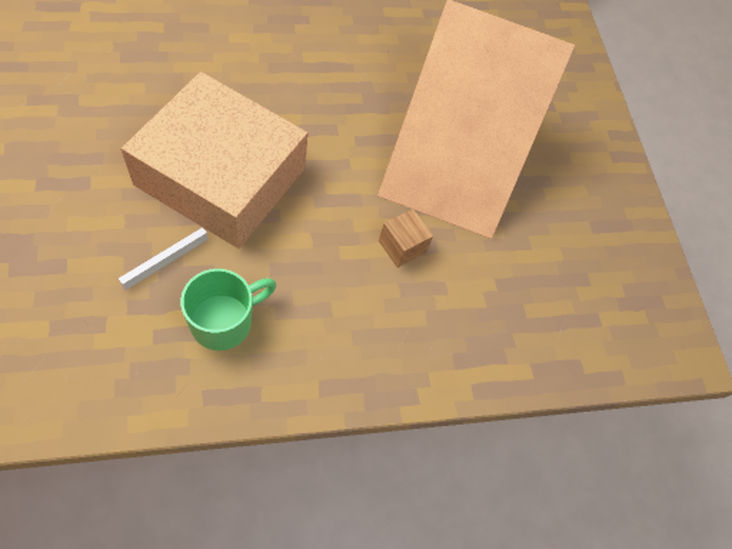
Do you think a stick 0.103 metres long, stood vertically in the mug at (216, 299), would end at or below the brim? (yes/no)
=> No.
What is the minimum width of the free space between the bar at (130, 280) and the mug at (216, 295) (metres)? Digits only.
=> 0.064
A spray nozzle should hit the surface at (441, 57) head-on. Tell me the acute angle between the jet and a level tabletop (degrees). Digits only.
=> 43
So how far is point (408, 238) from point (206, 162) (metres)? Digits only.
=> 0.261
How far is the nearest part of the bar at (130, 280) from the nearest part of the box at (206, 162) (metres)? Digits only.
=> 0.008
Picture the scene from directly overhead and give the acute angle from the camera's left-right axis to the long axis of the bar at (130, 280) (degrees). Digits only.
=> 41
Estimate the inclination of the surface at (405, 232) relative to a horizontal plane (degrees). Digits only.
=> 0
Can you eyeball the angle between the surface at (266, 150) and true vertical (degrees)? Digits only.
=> 90
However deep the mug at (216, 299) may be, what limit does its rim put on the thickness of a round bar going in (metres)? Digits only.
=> 0.071
